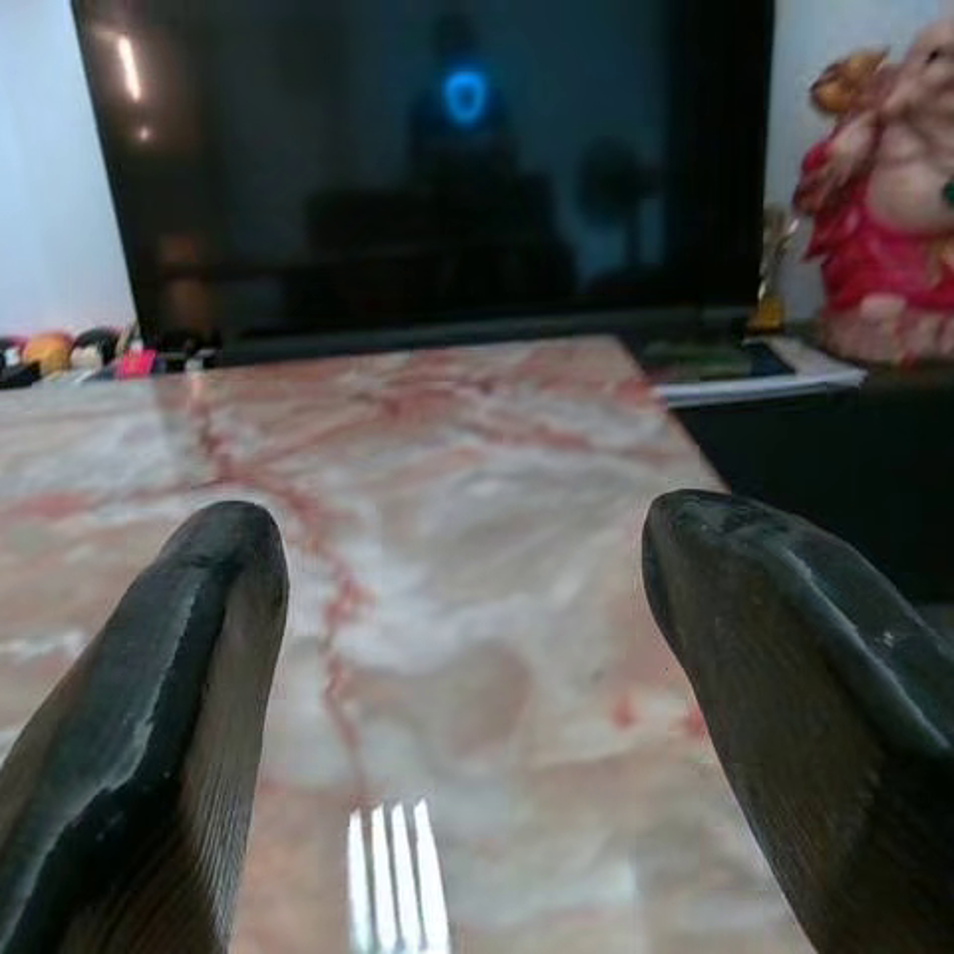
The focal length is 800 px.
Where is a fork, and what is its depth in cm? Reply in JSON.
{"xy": [398, 875], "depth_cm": 22.6}
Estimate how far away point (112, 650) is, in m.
0.067
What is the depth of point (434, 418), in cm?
62.5
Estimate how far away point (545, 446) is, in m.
0.538
